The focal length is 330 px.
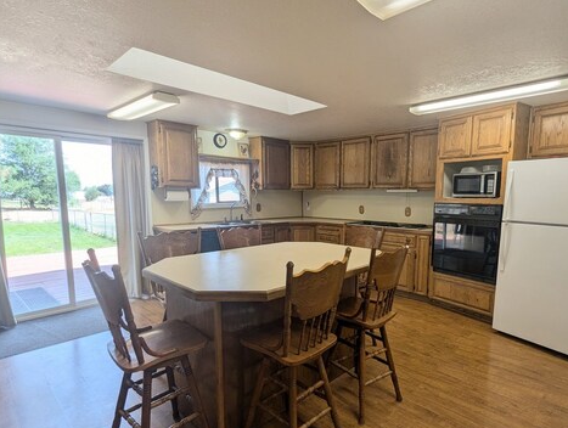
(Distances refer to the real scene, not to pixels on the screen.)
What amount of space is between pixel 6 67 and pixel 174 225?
2515 mm

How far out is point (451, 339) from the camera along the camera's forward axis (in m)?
3.00

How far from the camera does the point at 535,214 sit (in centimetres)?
277

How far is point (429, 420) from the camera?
1.91 m

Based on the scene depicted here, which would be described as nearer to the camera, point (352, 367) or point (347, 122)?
point (352, 367)

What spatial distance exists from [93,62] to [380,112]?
271 cm

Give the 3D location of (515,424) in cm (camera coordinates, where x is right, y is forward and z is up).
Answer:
(143, 184, -130)

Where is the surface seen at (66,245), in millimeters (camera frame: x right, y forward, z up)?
(-2548, 4059, -381)

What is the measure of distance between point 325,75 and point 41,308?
157 inches

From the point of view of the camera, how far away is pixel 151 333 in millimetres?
1833

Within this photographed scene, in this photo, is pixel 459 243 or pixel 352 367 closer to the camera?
pixel 352 367

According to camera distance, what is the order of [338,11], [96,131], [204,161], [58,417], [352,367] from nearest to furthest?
[338,11] < [58,417] < [352,367] < [96,131] < [204,161]

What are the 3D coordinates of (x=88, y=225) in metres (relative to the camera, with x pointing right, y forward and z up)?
(-2.42, 4.29, -0.16)

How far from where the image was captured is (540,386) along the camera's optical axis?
2.23 m

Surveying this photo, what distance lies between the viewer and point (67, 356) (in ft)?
9.49

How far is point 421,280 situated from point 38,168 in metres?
4.71

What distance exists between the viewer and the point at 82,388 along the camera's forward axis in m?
2.40

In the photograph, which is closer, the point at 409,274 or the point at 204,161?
the point at 409,274

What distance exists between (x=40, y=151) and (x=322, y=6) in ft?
12.1

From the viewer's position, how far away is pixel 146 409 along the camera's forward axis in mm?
1563

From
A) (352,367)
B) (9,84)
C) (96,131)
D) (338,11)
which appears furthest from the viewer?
(96,131)

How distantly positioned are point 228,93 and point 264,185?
2321mm

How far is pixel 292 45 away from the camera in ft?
6.81
